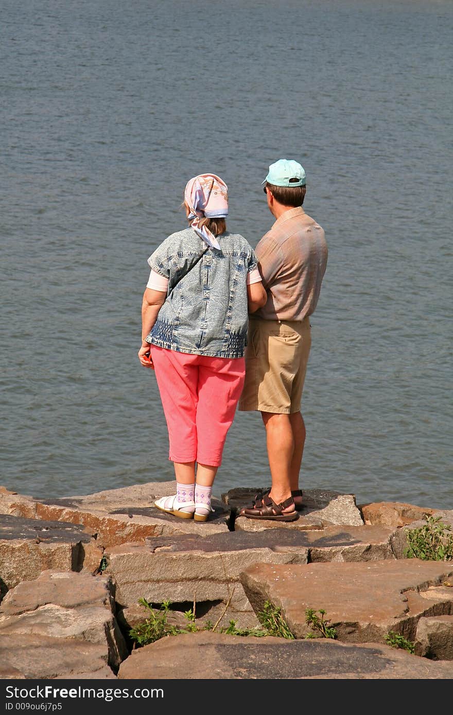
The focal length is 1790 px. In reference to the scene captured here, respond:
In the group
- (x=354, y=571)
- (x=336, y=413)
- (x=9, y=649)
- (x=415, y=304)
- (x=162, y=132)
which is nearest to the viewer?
(x=9, y=649)

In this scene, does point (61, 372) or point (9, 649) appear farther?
point (61, 372)

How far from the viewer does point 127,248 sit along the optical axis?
24609 millimetres

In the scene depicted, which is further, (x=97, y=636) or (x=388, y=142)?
(x=388, y=142)

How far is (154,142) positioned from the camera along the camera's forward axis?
116ft

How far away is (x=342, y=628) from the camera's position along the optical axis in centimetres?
730

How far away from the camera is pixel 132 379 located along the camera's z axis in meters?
18.0

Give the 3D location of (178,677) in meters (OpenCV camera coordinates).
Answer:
(-0.18, 1.17, 6.55)

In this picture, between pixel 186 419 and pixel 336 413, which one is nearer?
pixel 186 419

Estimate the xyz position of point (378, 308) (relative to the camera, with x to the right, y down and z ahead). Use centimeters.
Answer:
(186, -59, 2183)

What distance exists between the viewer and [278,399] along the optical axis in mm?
9258

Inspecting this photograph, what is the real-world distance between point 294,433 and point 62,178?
67.0 feet

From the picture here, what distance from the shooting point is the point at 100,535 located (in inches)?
364

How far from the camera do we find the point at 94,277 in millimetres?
22578

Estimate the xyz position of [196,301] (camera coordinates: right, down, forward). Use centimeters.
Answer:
(-14, -27, 869)

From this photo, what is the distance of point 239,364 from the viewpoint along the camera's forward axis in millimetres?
9016

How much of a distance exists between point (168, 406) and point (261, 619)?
153 centimetres

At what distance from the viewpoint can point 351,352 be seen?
767 inches

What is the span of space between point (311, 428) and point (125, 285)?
6.11m

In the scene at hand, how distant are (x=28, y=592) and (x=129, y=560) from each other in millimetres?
783

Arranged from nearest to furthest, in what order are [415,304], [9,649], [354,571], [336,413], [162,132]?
[9,649]
[354,571]
[336,413]
[415,304]
[162,132]

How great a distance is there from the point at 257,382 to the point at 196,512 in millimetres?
755
